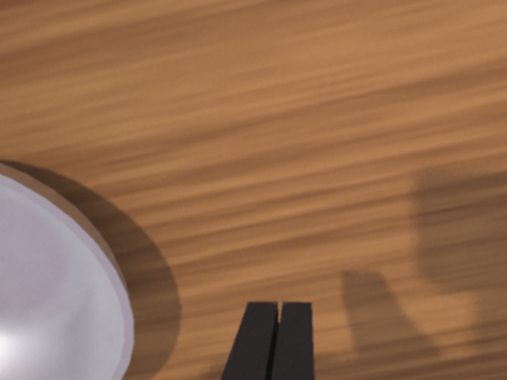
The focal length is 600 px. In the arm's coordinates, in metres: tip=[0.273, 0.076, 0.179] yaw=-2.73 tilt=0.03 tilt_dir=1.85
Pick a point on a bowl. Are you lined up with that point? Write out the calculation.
Bowl: pixel (19, 302)
Spot straight below the gripper: (303, 137)
Gap right in the image: about -0.102 m
Gap up in the image: about -0.063 m
Image right, in the arm's axes = (cos(yaw), sin(yaw)) = (cos(-2.73), sin(-2.73)) = (-0.916, -0.400)
Image up, in the arm's axes = (-sin(yaw), cos(yaw)) = (0.400, -0.916)
Move = gap right * image right + gap up * image up = -0.102 * (-0.916, -0.400) + (-0.063) * (0.400, -0.916) = (0.068, 0.099) m
Goal = tip + move = (0.273, 0.076) + (0.068, 0.099) = (0.341, 0.175) m
Distance to move = sqrt(0.068^2 + 0.099^2) = 0.120 m
Lined up (within 0.02 m)? 0.120 >= 0.02, so no
